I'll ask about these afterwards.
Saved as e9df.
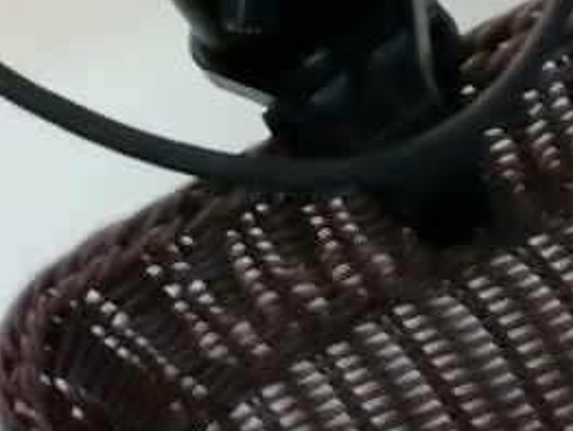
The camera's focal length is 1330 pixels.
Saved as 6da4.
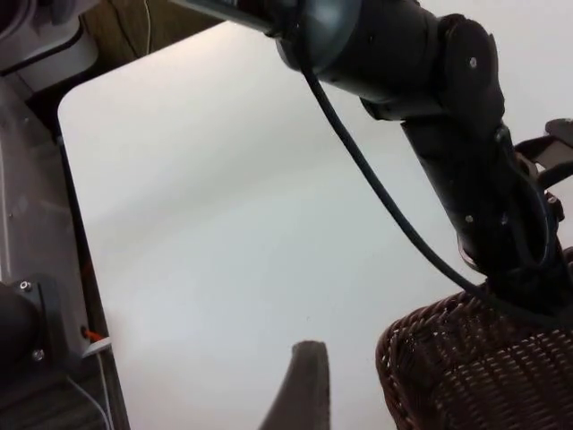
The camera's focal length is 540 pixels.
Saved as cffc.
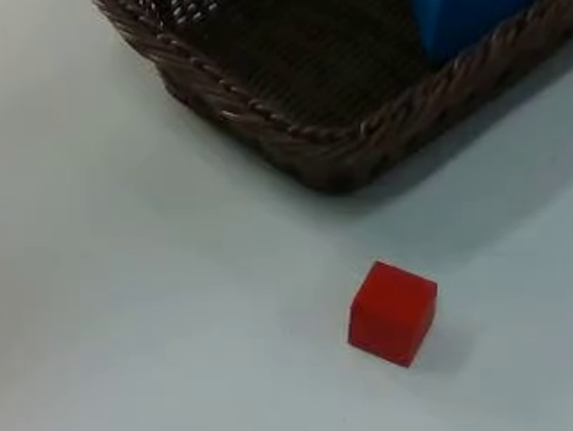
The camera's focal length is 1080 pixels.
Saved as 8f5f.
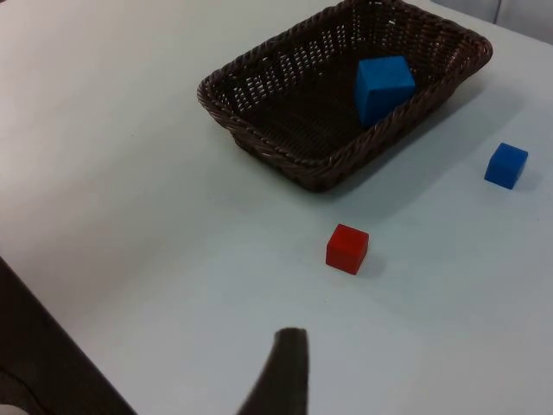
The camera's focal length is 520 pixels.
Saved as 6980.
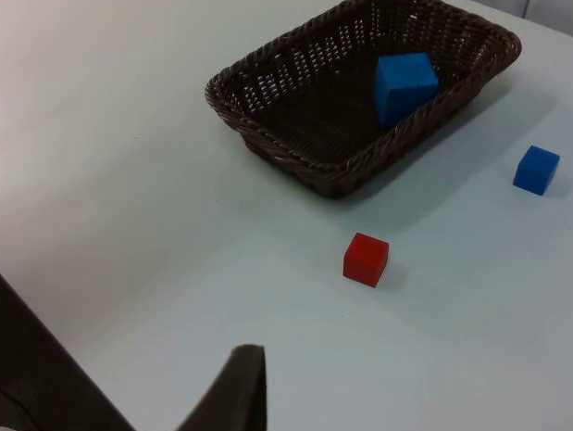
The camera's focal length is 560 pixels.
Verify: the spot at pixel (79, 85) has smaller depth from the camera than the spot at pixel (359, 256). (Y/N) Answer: N
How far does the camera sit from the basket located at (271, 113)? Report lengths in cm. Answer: about 60.9 centimeters
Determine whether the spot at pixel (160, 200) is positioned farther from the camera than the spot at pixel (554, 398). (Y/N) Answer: Y
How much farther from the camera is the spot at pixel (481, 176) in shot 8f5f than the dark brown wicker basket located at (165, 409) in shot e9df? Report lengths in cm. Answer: 8.0 centimeters
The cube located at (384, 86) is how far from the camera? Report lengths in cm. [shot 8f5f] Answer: about 54.4 centimeters
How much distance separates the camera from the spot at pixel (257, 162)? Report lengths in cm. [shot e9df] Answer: about 32.7 centimeters
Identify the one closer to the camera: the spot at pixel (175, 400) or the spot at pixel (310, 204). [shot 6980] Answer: the spot at pixel (175, 400)
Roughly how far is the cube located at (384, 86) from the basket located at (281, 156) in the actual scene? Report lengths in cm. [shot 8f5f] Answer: about 14.3 centimeters
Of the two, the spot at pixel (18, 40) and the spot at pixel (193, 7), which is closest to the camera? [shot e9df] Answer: the spot at pixel (193, 7)
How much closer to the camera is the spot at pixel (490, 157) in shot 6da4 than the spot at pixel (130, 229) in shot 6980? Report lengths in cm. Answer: 20.2 centimeters
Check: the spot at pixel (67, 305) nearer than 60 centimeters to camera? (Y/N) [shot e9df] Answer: Y
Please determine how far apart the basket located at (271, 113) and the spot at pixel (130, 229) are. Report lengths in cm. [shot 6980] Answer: about 19.6 centimeters
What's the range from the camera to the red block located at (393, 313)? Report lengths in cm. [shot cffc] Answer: about 45.7 centimeters
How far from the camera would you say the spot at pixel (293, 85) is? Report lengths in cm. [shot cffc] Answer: about 58.3 centimeters
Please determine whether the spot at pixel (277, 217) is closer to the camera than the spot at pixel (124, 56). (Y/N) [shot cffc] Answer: Y
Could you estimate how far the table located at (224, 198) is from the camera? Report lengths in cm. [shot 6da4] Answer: about 60.1 centimeters
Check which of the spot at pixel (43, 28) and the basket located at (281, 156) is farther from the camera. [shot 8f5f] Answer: the spot at pixel (43, 28)
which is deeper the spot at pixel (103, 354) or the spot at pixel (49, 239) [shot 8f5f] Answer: the spot at pixel (49, 239)
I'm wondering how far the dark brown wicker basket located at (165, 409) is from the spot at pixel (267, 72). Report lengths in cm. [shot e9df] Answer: about 17.7 centimeters
